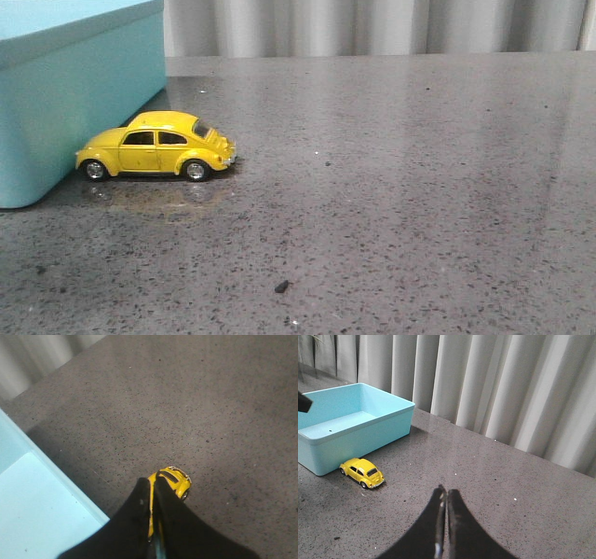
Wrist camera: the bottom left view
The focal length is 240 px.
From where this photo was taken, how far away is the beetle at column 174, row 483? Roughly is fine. 29 cm
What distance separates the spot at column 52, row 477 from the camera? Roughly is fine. 35 cm
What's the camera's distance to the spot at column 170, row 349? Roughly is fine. 51 cm
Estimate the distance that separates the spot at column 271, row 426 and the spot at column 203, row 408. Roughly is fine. 10 cm
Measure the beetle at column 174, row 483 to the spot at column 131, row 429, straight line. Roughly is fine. 14 cm
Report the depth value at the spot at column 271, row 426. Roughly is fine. 35 cm
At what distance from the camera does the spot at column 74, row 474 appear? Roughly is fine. 35 cm
